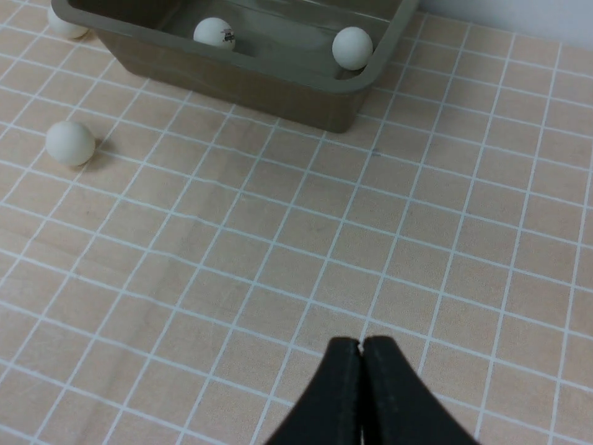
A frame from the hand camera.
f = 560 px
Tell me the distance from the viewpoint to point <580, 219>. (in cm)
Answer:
Point <580, 219> is at a depth of 45.6 centimeters.
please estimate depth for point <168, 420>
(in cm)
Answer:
From the viewpoint of this photo, point <168, 420> is 39.9 centimeters away.
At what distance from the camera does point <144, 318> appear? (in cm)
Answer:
The camera's distance to point <144, 318> comes out to 44.2 centimeters.
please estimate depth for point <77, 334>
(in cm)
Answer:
Along the camera's viewing axis, point <77, 334> is 44.0 centimeters out.
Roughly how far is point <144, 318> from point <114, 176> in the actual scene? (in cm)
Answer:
Measured point to point, point <144, 318> and point <114, 176> are 14.4 centimeters apart.
